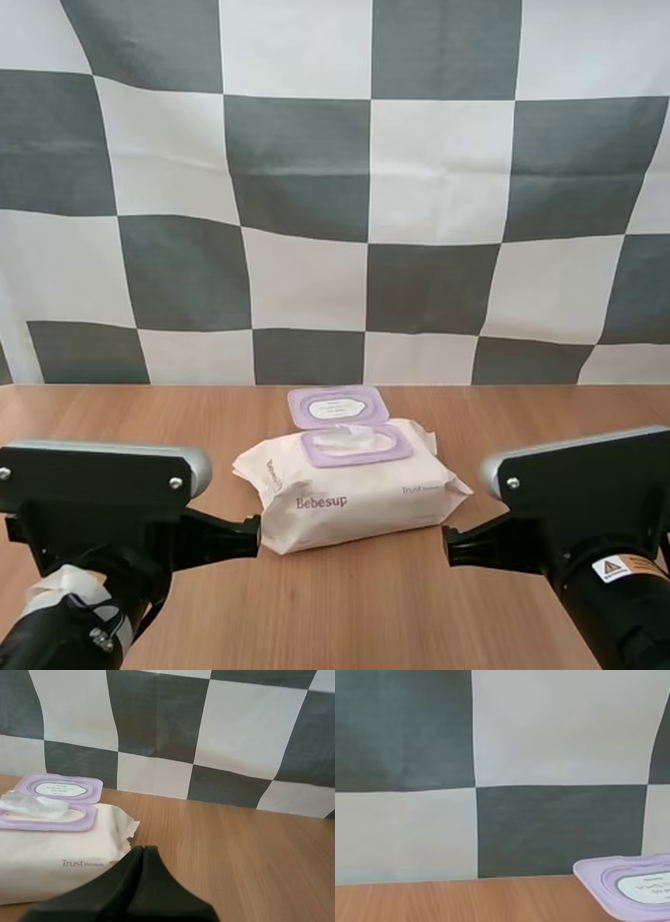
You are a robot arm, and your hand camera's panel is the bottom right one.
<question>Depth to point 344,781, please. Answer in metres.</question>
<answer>~0.411 metres</answer>
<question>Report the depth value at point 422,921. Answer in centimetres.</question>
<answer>~38.6 centimetres</answer>
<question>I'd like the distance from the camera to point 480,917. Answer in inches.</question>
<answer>~15.4 inches</answer>
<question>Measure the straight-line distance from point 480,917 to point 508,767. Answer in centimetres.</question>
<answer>~13.0 centimetres</answer>
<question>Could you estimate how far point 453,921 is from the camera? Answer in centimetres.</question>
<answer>~38.6 centimetres</answer>
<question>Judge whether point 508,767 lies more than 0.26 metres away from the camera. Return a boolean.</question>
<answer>True</answer>
